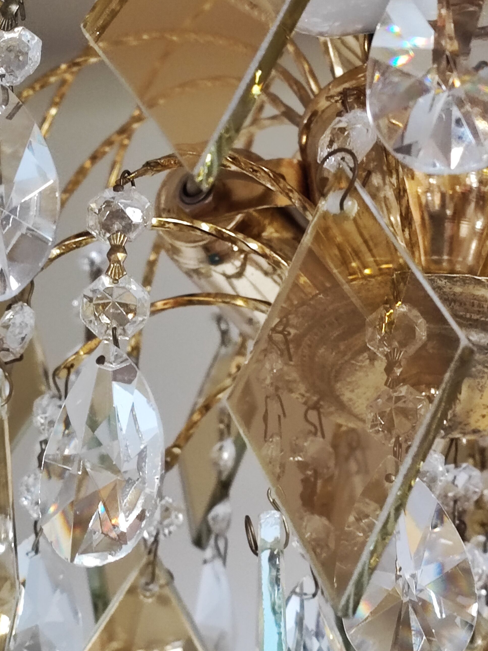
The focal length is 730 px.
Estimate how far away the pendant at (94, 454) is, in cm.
15.6
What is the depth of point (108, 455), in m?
0.149
